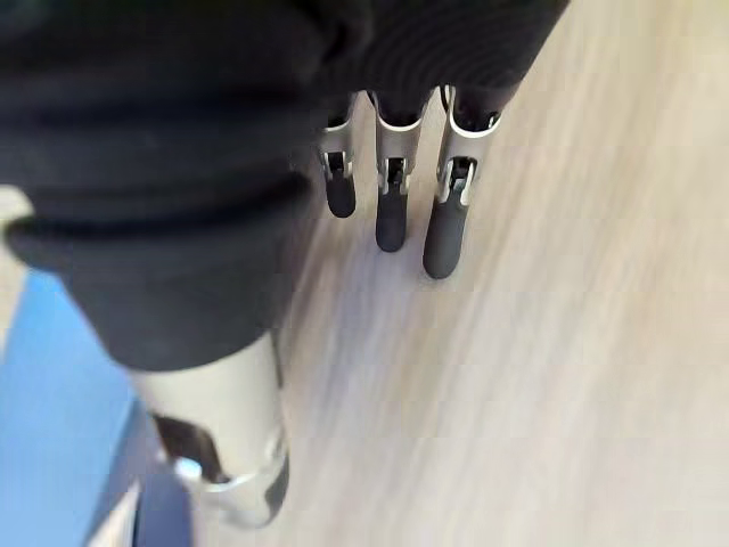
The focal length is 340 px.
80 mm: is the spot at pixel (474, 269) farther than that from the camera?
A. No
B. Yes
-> B
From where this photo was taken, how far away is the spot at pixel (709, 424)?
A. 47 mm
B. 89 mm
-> B
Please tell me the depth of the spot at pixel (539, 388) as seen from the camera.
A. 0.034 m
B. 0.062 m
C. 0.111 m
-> C
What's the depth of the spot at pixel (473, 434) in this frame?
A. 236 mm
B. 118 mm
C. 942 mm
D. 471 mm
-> B
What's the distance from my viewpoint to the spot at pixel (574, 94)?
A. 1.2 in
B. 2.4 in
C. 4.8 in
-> C
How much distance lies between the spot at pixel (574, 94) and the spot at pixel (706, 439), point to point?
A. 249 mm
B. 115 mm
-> B
